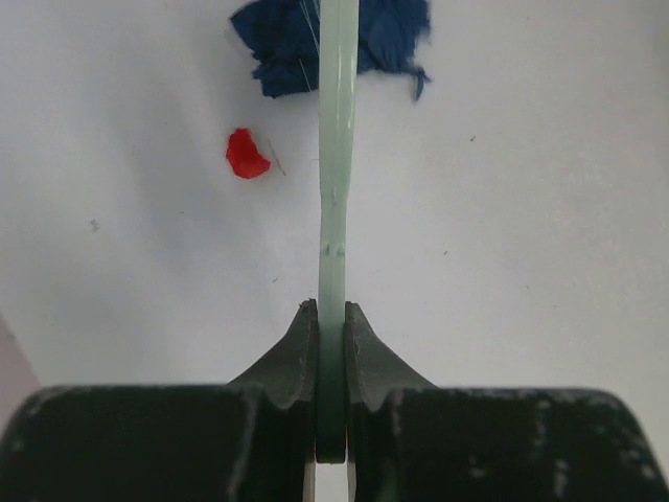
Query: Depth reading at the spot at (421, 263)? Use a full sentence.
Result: The image puts the spot at (421, 263) at a depth of 263 millimetres.
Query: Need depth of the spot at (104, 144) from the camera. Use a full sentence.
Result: In camera coordinates, the spot at (104, 144) has a depth of 273 millimetres.
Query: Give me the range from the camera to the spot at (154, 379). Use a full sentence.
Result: By my estimate, the spot at (154, 379) is 301 millimetres from the camera.
